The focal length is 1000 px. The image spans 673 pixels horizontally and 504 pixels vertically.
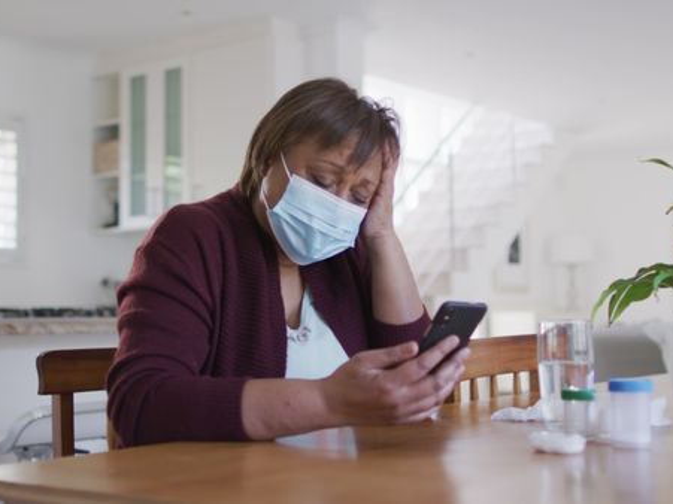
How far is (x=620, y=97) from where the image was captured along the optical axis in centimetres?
775

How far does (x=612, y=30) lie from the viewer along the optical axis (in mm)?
5848

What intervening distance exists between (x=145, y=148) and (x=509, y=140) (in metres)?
3.56

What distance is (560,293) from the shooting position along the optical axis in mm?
10491

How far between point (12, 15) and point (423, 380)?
453 centimetres

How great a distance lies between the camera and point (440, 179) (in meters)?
7.89

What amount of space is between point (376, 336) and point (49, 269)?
4333 millimetres

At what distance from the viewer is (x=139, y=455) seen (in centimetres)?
102

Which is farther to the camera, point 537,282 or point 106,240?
point 537,282

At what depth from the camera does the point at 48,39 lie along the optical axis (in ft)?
18.2

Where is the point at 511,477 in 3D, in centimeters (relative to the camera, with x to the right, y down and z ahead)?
(16, 21, 93)

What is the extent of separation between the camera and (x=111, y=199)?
19.7 feet

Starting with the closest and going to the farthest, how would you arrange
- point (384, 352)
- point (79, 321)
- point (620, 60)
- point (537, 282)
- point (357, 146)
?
1. point (384, 352)
2. point (357, 146)
3. point (79, 321)
4. point (620, 60)
5. point (537, 282)

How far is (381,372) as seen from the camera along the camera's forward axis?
111 centimetres

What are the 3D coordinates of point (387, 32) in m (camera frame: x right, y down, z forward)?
(0.29, -1.26, 5.72)

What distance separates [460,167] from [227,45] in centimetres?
314

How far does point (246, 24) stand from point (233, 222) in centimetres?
401

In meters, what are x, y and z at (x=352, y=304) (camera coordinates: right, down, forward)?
(0.03, 0.09, 1.69)

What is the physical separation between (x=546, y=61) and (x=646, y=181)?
416 cm

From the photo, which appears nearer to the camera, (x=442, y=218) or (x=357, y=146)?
(x=357, y=146)

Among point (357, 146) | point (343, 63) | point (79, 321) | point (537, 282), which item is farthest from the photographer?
point (537, 282)

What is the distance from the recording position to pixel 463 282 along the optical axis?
7281mm

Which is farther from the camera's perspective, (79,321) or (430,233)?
(430,233)
